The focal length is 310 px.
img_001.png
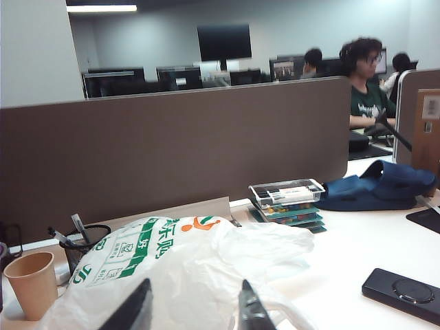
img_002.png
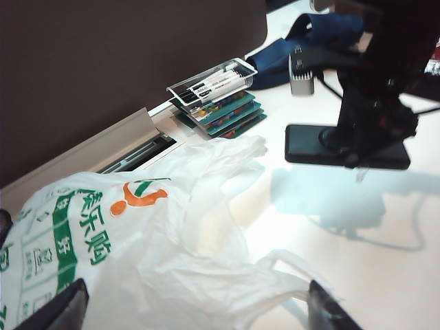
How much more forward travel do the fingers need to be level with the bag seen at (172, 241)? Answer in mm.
124 mm

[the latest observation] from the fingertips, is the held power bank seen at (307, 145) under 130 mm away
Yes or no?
no

